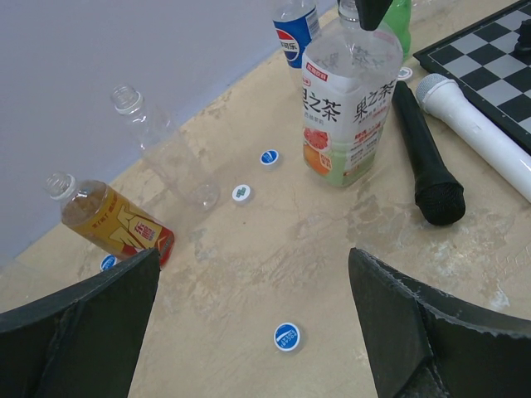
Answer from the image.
<question>How far left/right must the TCP travel to sit in line with the black microphone in centimetres?</question>
<answer>right: 18.6</answer>
<question>From the wrist camera view, is the bottle at <94, 211> on the gripper's left side?</question>
<answer>yep</answer>
<question>By how much, and which way, is the white cap at <242, 191> off to the side of the gripper in centimetres?</question>
<answer>left: 3.1</answer>
<question>Going 12 centimetres along the direction the fingers point: short of the white cap at <242, 191> still?</question>
<answer>yep</answer>
<question>How much reach is still needed along the approach axis to get level with the bottle at <94, 211> in centimetres?</question>
<answer>15.1</answer>
